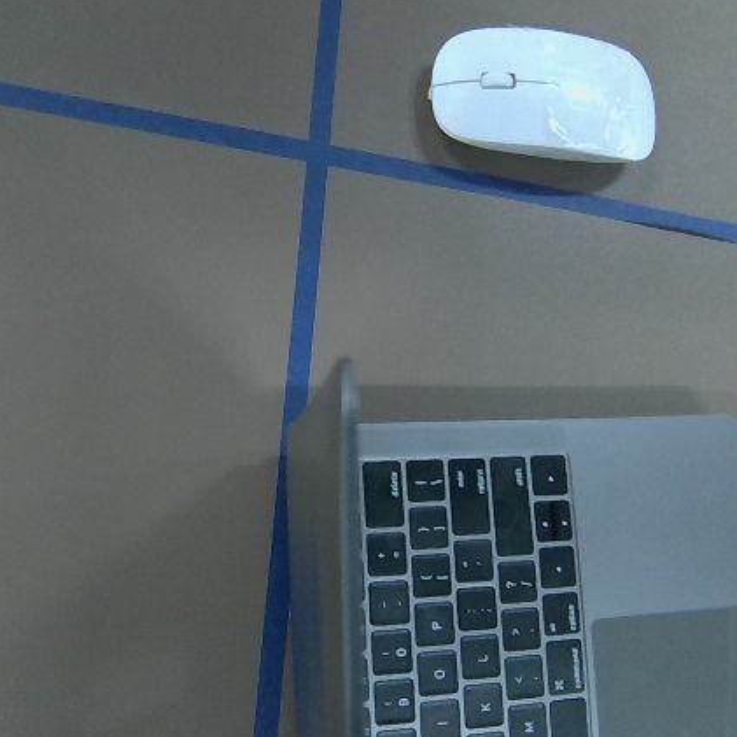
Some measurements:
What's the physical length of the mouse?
The longest side of the mouse is approximately 10.7 centimetres.
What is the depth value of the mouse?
The image puts the mouse at a depth of 36.6 centimetres.
